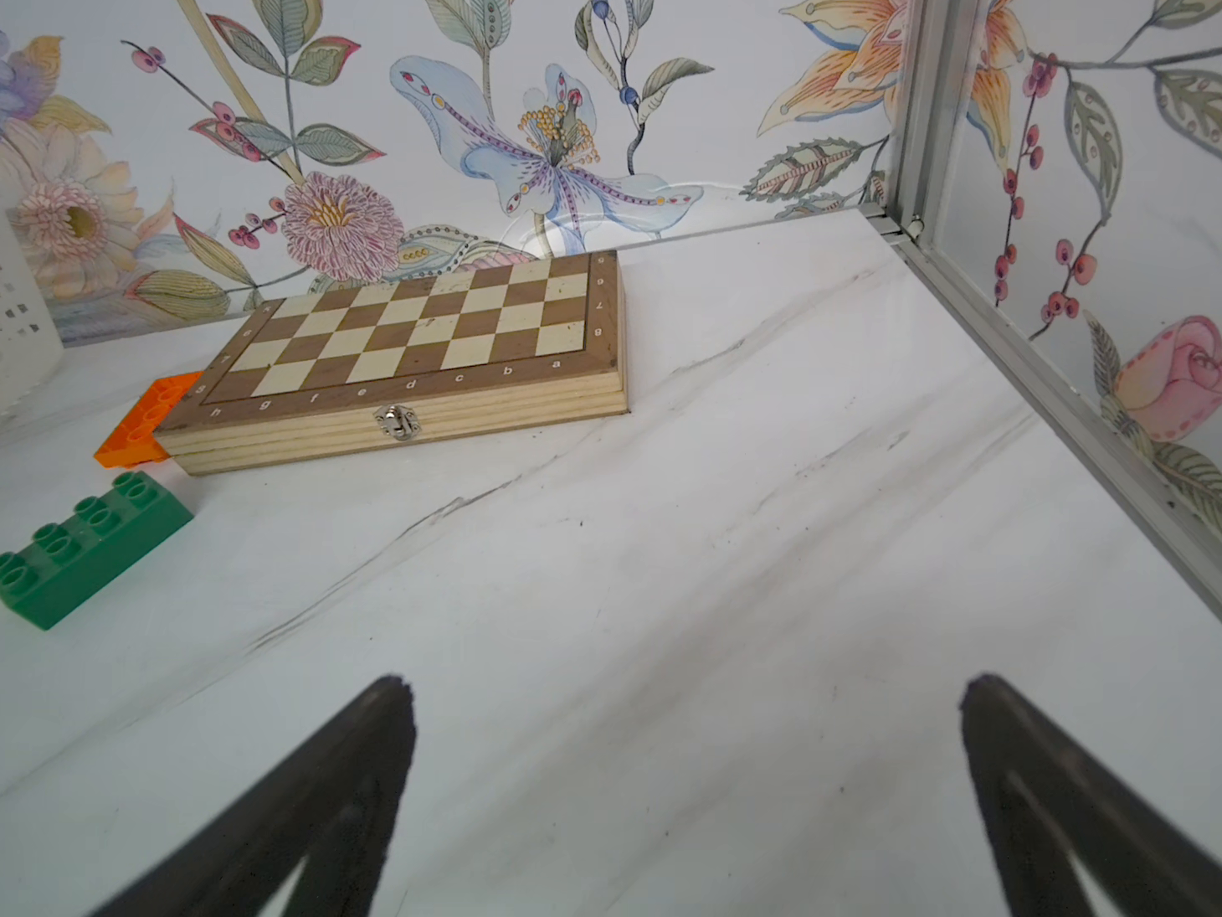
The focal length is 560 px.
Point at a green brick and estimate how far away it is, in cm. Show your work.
Location: (89, 547)
Edge pixels: (67, 519), (113, 579)
Size in pixels = sqrt((113 - 67)^2 + (579 - 519)^2) = 76 px
Physical size ≈ 3.5 cm
Depth = focal length * physical size / size in pixels = 560 * 3.5 / 76 = 25.8 cm
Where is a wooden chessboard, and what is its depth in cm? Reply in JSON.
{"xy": [419, 337], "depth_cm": 32.5}
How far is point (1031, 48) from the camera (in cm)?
34.2
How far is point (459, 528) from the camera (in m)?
0.262
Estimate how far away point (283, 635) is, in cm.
23.3
